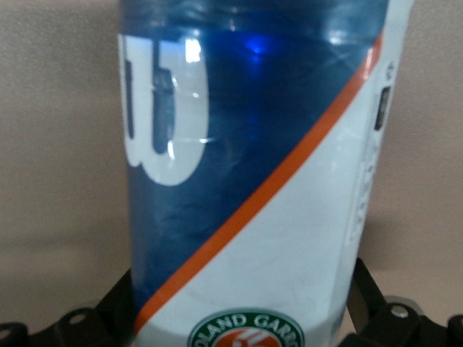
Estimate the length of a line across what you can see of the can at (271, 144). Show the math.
Physical span ≈ 7.5 cm
Endpoints: (125, 144), (380, 144)
Apparent span = 380 − 125 = 255 px
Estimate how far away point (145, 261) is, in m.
0.094
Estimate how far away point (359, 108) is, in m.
0.082
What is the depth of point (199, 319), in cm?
8.9
